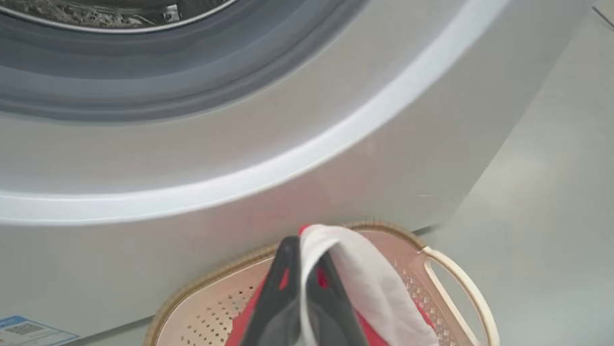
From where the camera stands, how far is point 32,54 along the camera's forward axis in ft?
0.546

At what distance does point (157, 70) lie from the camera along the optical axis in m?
0.193

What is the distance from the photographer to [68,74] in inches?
7.05

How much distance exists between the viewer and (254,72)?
212 millimetres

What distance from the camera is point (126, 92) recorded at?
0.644ft

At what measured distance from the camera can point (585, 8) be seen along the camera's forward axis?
21.9 centimetres

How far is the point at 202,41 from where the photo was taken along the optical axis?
19.0 cm
